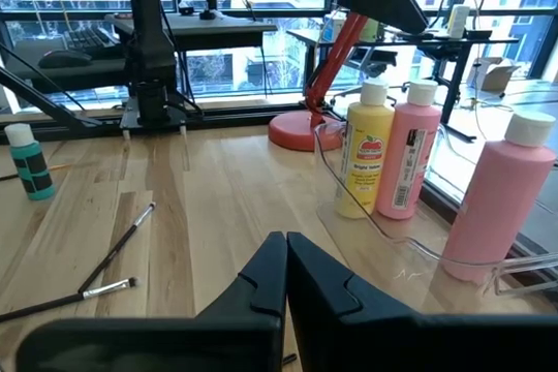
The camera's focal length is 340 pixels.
Q1. Slicing the image top to bottom at a point between the pink bottle at (417,117) and the white cap at (532,123), would the white cap at (532,123) be in the right or left half?
A1. Right.

Q2. Suppose the pink bottle at (417,117) gets nudged to the right in the picture; would it end up more centred?
A2. No.

Q3. If the white cap at (532,123) had to be moved to sit on the centre marker, should it go left or right?
A3. Left.

